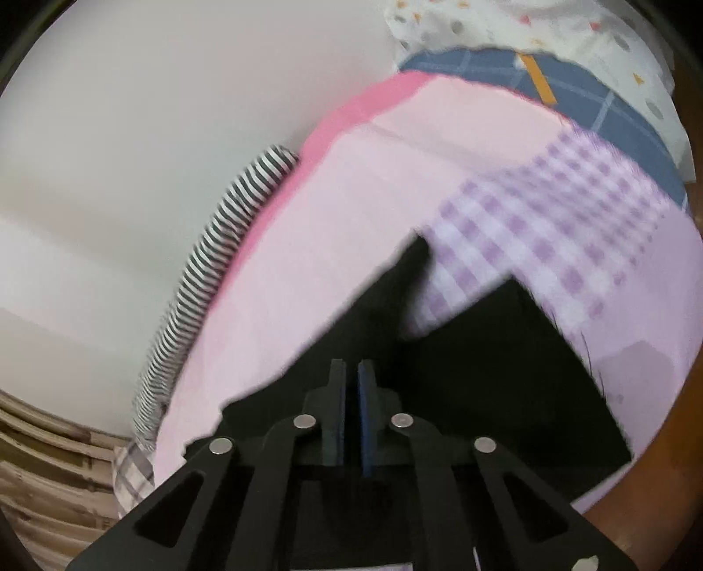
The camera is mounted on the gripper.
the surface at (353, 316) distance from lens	20.6 cm.
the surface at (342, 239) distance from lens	28.7 cm.
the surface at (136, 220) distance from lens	46.8 cm.
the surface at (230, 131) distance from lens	45.0 cm.
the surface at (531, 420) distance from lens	11.4 cm.
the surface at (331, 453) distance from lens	6.9 cm.
